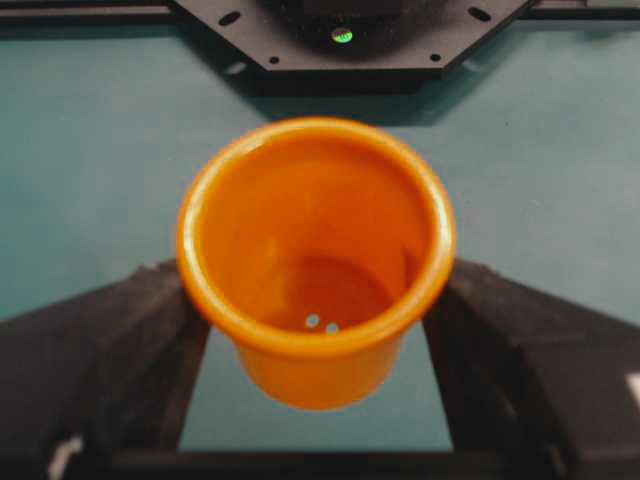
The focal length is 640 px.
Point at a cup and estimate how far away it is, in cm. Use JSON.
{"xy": [317, 251], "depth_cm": 16.1}
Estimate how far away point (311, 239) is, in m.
0.16
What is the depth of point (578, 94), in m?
0.30
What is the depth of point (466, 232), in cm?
25.6
